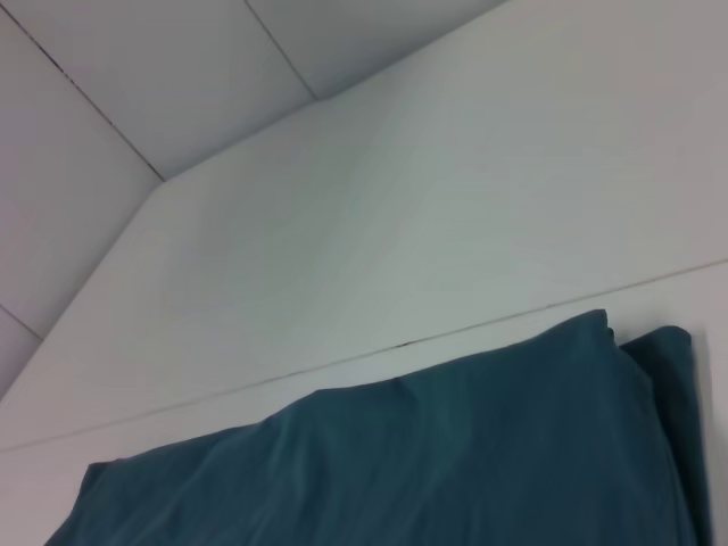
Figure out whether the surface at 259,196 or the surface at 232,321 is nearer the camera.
surface at 232,321
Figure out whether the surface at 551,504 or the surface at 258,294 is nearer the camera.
surface at 551,504
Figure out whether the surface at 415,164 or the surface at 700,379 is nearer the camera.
surface at 700,379
